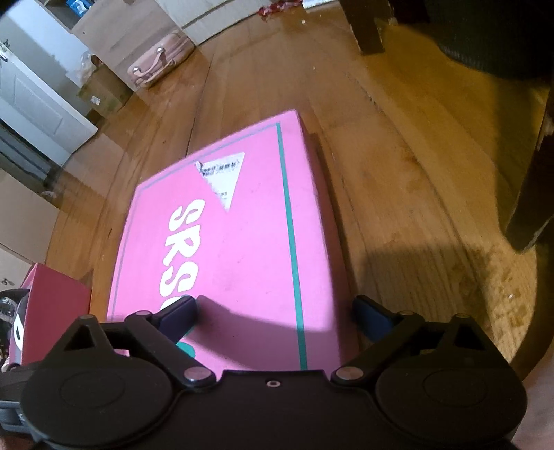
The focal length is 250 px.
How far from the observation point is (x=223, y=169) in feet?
0.660

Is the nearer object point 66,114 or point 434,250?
point 434,250

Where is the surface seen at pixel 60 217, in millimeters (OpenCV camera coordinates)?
(-799, -97, 733)

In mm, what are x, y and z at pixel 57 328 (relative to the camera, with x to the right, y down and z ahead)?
(-308, 121, 261)

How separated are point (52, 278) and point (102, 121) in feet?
4.062

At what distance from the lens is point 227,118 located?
1.184 ft

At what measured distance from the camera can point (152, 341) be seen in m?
0.071

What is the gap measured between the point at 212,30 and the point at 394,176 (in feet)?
3.767

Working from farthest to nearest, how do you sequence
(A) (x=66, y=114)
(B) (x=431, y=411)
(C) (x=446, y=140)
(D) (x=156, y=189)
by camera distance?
(A) (x=66, y=114)
(D) (x=156, y=189)
(C) (x=446, y=140)
(B) (x=431, y=411)

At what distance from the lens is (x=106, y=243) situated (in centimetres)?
38.2

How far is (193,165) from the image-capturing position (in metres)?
0.230

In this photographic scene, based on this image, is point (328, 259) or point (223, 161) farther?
point (223, 161)

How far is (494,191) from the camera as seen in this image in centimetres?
13.9

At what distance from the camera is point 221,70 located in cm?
51.5

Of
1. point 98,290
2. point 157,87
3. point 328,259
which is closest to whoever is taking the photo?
point 328,259

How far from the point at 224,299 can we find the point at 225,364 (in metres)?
0.035

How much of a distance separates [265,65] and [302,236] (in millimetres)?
432

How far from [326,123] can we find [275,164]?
125 millimetres

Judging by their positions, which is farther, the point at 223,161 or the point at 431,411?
the point at 223,161

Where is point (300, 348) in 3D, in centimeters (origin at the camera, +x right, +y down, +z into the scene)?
(1.2, 4.6, 10.8)

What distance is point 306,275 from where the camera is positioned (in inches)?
4.84

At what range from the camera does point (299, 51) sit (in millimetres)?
380

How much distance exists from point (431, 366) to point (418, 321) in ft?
0.099
